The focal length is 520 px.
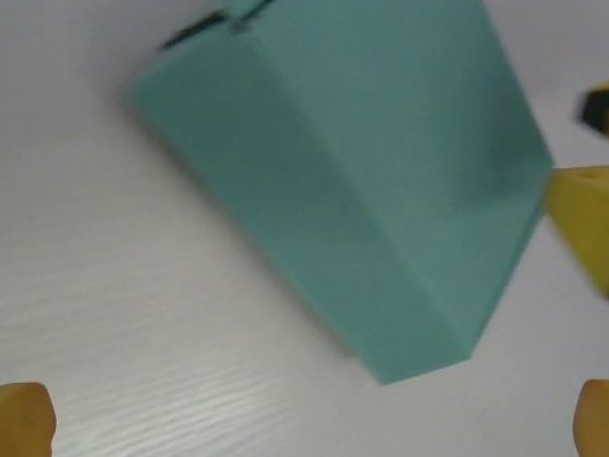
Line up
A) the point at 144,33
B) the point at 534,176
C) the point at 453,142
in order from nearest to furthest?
1. the point at 144,33
2. the point at 453,142
3. the point at 534,176

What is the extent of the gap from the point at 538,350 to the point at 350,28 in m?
0.239

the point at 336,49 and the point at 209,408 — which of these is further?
the point at 209,408

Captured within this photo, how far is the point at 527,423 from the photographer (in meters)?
0.302

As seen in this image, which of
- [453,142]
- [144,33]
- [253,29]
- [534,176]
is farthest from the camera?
[534,176]

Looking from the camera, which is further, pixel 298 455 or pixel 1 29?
pixel 298 455

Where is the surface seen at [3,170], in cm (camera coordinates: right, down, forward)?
(-7.9, -1.5, 13.4)

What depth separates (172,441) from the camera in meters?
0.167

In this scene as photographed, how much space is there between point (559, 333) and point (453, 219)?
0.621ft

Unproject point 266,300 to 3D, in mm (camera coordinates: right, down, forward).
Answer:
(-14, 26, 189)

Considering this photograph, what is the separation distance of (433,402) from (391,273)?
107 mm

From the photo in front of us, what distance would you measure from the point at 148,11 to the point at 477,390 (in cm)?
23.1

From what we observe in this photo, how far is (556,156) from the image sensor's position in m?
0.320

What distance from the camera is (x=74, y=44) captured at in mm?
144

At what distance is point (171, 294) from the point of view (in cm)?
16.6

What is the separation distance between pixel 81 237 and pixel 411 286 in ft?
0.339

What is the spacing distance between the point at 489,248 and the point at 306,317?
0.074 metres

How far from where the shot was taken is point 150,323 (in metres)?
0.161

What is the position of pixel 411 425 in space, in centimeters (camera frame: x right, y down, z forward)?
(4.8, 8.9, 23.7)

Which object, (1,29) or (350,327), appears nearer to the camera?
(1,29)

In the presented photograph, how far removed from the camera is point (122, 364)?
15.6 centimetres

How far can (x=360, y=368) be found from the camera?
0.219 m

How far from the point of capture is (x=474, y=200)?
191 millimetres
